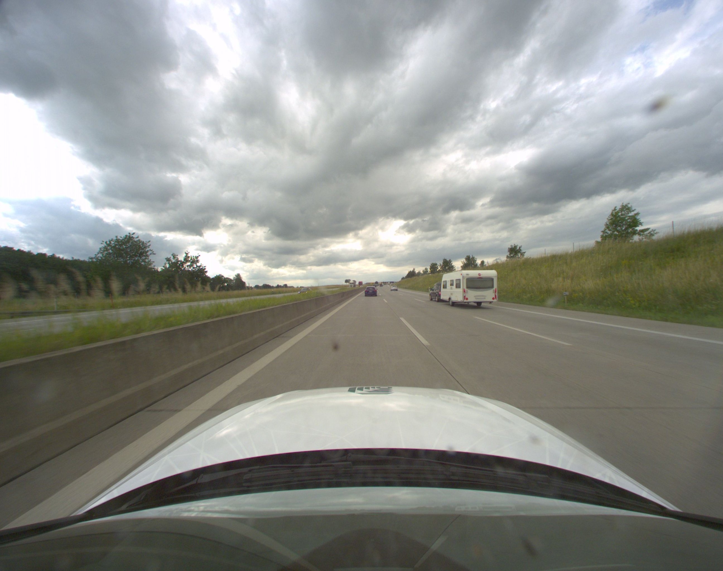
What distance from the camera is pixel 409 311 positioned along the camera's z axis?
52.1 ft

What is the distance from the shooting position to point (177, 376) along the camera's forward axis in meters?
4.14

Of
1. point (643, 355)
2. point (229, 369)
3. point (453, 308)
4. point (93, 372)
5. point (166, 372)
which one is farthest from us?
point (453, 308)

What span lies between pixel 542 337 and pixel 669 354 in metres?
2.40

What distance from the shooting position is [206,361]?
4.85m

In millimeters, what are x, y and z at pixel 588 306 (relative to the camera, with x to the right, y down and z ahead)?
(14564, 1467, 17779)

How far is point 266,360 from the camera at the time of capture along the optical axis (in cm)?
562

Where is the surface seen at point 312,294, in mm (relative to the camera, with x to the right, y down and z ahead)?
(-3264, 598, 16234)

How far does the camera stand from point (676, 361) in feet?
16.9

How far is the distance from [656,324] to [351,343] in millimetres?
11040

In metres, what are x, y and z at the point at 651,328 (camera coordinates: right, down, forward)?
(9.40, 1.46, 8.92)

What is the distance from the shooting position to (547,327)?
30.9 ft

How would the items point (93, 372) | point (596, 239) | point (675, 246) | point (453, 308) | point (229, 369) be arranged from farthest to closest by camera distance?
point (596, 239)
point (675, 246)
point (453, 308)
point (229, 369)
point (93, 372)

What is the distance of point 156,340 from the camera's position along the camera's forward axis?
3885mm

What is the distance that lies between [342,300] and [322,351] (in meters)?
21.5

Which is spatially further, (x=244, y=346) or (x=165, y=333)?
(x=244, y=346)

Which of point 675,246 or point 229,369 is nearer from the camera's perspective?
point 229,369

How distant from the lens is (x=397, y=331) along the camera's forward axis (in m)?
8.96

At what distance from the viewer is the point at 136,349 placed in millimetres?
3571

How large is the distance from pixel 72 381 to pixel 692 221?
33725 millimetres

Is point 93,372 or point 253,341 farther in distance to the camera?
point 253,341

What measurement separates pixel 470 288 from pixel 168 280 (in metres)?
49.2

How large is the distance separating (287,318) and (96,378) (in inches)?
274
